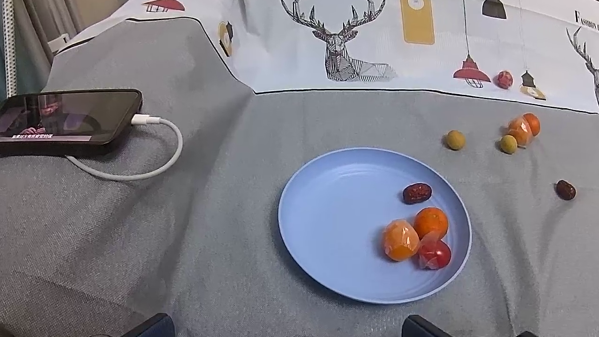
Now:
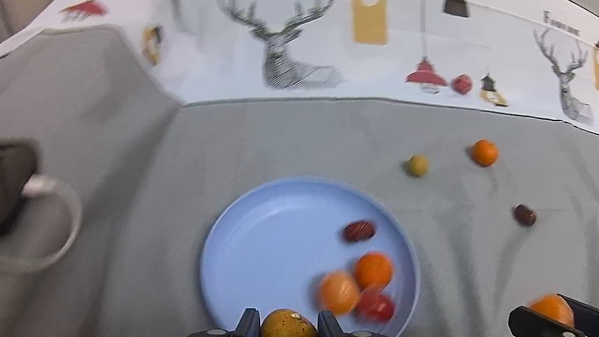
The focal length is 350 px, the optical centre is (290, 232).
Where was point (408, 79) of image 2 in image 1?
[455, 75]
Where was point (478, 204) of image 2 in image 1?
[521, 179]
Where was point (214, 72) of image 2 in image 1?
[280, 67]
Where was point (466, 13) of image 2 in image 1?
[503, 15]
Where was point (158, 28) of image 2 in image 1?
[230, 25]
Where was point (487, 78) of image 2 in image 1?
[526, 74]
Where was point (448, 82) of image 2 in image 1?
[491, 78]
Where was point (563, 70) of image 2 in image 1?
[597, 67]
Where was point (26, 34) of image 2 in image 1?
[109, 22]
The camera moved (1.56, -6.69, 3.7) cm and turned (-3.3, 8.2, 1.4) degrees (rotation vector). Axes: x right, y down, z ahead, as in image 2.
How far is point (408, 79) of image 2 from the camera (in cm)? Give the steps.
Match in image 1: (455, 75)
Lens distortion: too large to triangulate
Depth by eye ≈ 52.8 cm
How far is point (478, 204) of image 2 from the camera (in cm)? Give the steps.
Match in image 1: (521, 179)
Lens distortion: too large to triangulate
Depth by eye ≈ 39.3 cm
